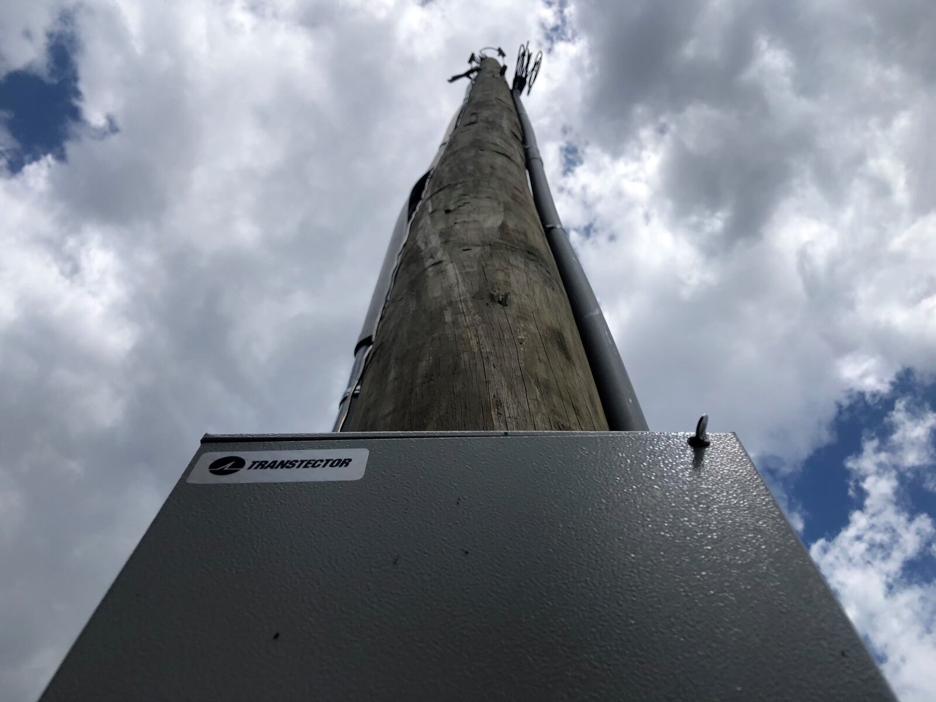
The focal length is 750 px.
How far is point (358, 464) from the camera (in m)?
1.710
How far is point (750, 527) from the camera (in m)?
1.587
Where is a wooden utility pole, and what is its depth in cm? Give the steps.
Pixel: (477, 299)
Edge pixels: (475, 429), (486, 58)
Span in the image = sqrt((486 - 475)^2 + (429 - 58)^2) = 371 px
True span ≈ 139.9 cm
Depth = focal length * true span / span in the image = 750 * 139.9 / 371 = 282.8 cm
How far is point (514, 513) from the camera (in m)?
1.614
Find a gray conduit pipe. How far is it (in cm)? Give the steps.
Pixel: (581, 298)
Edge pixels: (511, 93), (629, 430)
Span in the image = sqrt((629 - 511)^2 + (430 - 93)^2) = 357 px
True span ≈ 160.2 cm
Depth = focal length * true span / span in the image = 750 * 160.2 / 357 = 336.6 cm
